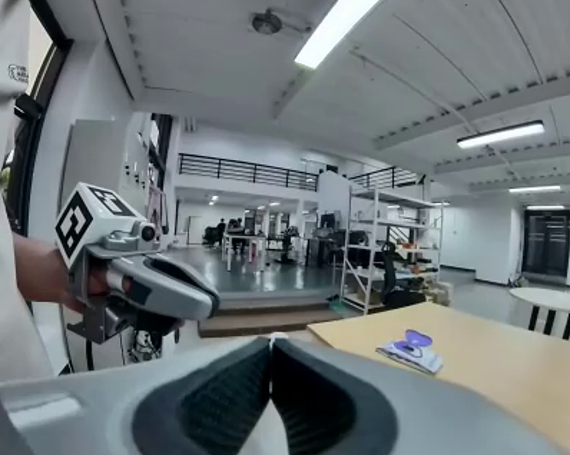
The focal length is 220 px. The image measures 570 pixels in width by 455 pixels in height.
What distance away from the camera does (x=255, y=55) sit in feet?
6.152

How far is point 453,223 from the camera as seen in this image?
20.479ft

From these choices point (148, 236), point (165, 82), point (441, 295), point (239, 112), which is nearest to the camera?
point (148, 236)

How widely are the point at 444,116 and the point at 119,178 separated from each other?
381.5 cm

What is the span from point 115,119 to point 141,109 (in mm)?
640

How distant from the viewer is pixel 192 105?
8.339ft

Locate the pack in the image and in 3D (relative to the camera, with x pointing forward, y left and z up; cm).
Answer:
(410, 354), at (64.1, -44.9, -44.6)

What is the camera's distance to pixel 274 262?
18.790ft

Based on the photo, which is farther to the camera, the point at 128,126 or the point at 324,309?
the point at 324,309

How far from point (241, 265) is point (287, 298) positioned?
2007 mm

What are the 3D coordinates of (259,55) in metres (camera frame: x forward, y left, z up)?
(1.874, 0.239, 1.787)

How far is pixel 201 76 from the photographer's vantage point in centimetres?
219.3

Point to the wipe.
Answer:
(257, 447)

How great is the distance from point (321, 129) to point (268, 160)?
3.036m

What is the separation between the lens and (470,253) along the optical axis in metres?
5.775

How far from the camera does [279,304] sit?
299.2 cm

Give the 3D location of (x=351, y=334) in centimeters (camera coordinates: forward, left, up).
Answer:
(89.1, -30.4, -47.9)

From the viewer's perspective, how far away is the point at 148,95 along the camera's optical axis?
230.9 centimetres
